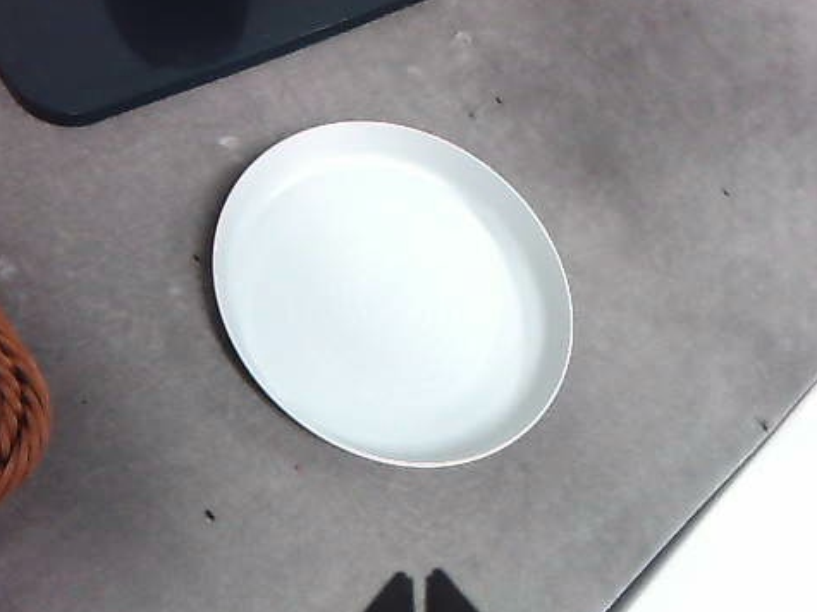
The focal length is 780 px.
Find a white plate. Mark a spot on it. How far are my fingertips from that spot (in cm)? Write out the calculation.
Where the fingertips would meet: pixel (426, 594), depth ≈ 12.3 cm
White plate: pixel (393, 291), depth ≈ 39.9 cm
Forward = object depth − fingertip depth = 39.9 − 12.3 = 27.6 cm
Right of the fingertips ≈ -1.5 cm
Down from the fingertips ≈ -8.9 cm
Total distance = √(forward² + right² + down²) = √(27.6² + (-1.5)² + (-8.9)²) = 29.0 cm
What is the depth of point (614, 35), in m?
0.533
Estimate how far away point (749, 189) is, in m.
0.532
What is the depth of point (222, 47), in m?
0.406
